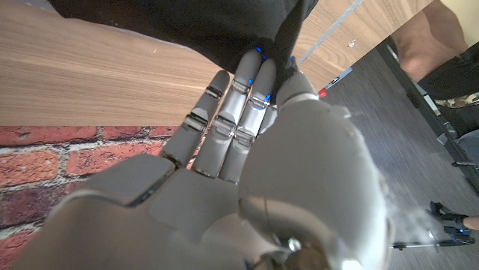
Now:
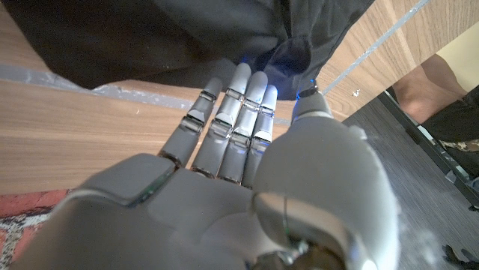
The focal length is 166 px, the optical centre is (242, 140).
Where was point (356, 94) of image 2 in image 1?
[351, 44]
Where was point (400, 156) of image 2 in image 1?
[397, 120]
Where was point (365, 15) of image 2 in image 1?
out of view
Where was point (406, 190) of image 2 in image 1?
[398, 151]
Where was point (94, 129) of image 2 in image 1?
[119, 66]
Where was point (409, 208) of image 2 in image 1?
[398, 168]
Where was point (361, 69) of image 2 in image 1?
[356, 16]
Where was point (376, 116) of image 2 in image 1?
[380, 80]
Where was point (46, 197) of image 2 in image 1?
[81, 131]
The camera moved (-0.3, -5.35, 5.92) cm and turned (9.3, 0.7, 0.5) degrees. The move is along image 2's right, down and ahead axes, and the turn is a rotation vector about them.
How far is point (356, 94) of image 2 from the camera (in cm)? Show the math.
Match in image 1: (351, 44)
Lens distortion: small, but non-square pixels can throw off triangulation
Estimated depth ≈ 41.5 cm
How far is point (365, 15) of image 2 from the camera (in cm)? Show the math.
Match in image 1: out of view, so can't triangulate
Estimated depth ≈ 23.8 cm
